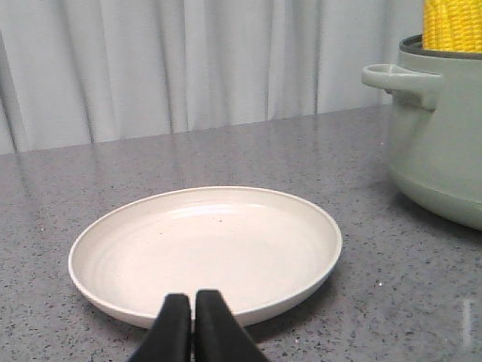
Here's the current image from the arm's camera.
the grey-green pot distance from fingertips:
29 centimeters
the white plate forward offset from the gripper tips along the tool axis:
23 centimeters
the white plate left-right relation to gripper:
right
